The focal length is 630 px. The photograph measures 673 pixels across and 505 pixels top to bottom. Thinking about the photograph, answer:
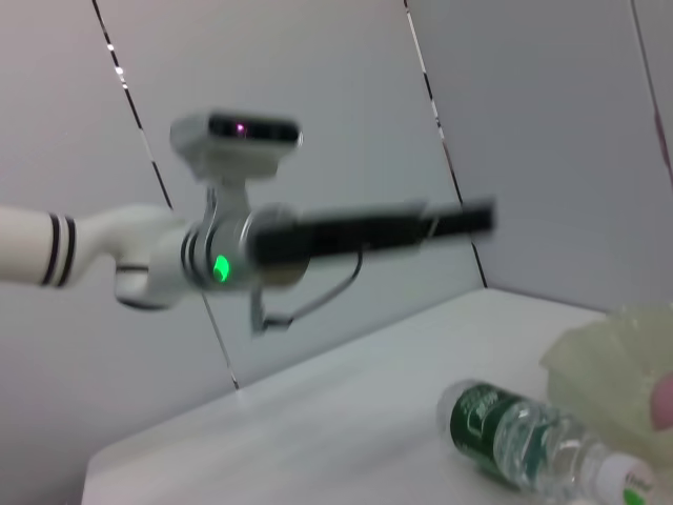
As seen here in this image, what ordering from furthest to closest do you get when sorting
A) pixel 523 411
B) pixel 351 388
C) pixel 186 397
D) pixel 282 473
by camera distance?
pixel 186 397 > pixel 351 388 > pixel 282 473 > pixel 523 411

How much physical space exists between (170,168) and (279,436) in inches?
14.31

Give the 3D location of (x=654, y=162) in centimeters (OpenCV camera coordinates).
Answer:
(28.3, -8.3, 58.5)

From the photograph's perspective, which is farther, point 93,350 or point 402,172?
point 402,172

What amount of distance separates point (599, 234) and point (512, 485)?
32.8cm

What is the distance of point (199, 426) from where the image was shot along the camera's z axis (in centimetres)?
77.7

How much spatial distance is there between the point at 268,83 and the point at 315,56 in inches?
3.00

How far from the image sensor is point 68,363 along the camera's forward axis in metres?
0.792

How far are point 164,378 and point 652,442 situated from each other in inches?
23.91

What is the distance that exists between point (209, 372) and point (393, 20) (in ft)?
1.793

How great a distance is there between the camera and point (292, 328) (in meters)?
0.885

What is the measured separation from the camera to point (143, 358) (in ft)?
2.697

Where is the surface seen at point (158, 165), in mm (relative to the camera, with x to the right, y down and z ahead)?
(-233, -111, 806)

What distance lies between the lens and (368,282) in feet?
3.002

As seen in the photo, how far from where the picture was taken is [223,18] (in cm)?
81.8

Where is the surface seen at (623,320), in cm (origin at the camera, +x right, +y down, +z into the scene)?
(24.4, 5.8, 56.0)

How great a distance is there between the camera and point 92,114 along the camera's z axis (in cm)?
77.6

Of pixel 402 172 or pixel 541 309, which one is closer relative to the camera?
pixel 541 309

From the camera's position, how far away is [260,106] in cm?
84.2

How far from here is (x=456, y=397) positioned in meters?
0.506

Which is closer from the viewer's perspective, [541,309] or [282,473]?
[282,473]

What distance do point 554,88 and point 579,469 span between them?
419 mm

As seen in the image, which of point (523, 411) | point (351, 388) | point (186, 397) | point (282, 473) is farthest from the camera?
point (186, 397)
